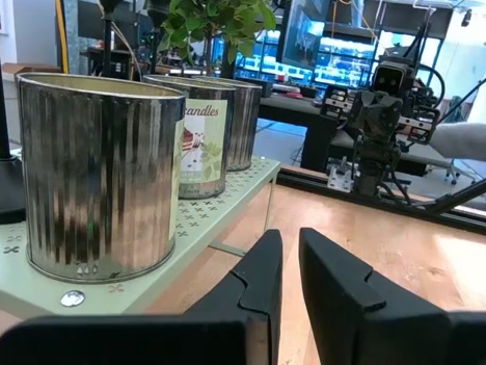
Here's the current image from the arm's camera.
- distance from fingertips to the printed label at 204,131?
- It measures 6.4 inches.
